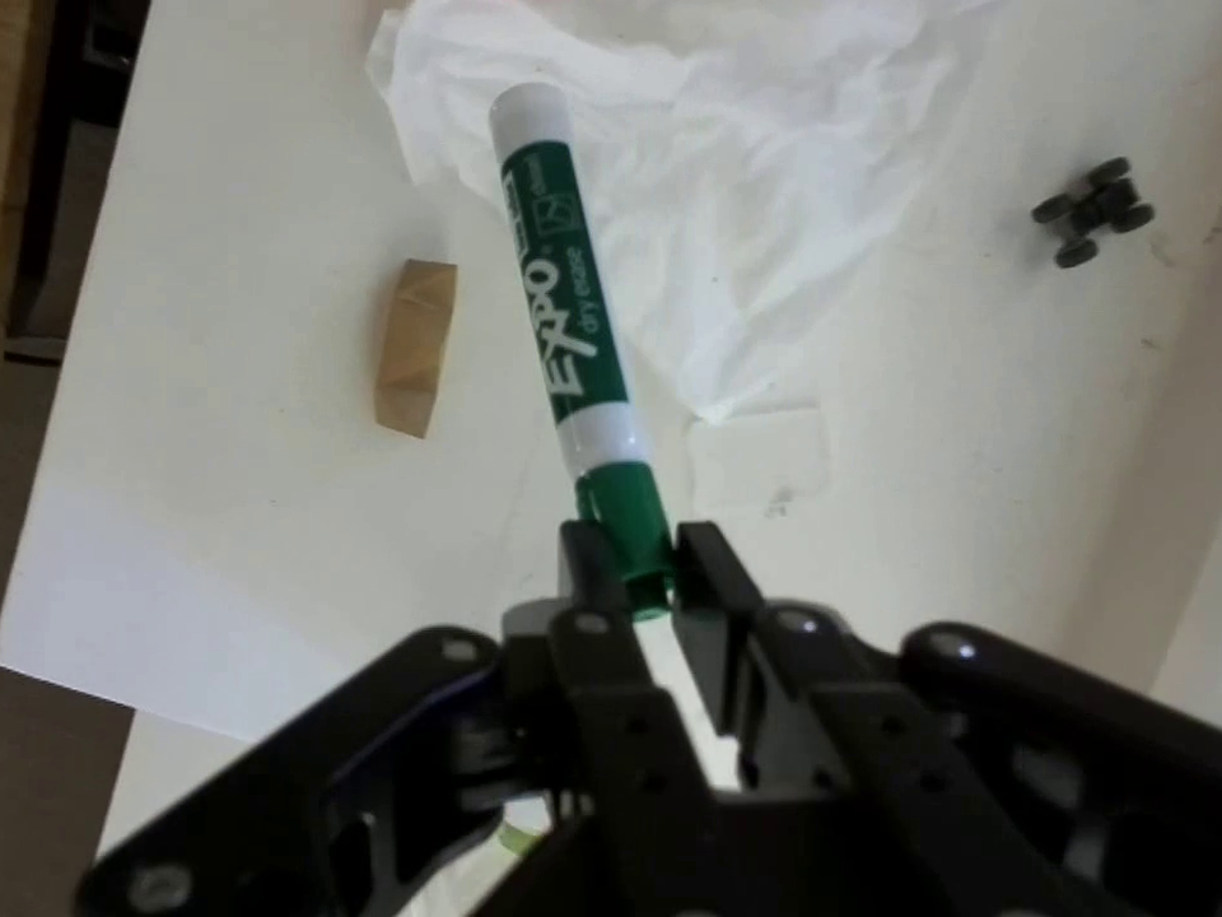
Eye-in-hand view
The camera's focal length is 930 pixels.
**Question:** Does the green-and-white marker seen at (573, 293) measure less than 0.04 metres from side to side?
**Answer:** yes

